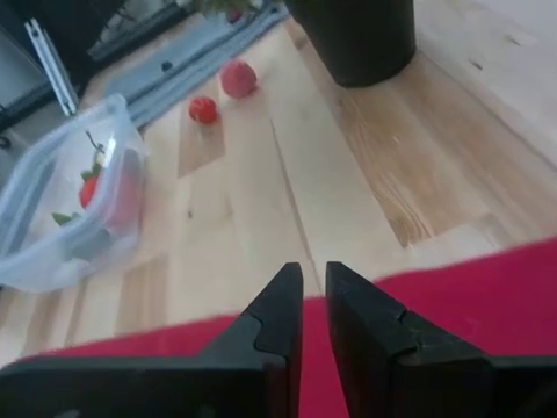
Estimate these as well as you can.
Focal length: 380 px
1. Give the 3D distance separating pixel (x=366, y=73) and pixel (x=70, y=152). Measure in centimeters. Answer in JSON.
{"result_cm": 28.5}
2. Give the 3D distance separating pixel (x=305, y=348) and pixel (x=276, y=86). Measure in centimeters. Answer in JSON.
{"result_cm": 24.2}
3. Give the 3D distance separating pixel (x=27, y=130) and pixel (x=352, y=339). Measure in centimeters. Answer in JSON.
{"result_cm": 70.9}
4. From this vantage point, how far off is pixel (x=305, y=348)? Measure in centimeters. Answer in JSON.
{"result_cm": 16.4}
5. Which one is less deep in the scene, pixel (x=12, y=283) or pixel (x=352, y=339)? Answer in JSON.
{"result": "pixel (x=352, y=339)"}
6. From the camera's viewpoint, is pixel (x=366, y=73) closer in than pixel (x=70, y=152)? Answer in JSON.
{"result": true}
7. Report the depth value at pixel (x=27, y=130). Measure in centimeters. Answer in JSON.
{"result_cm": 61.9}
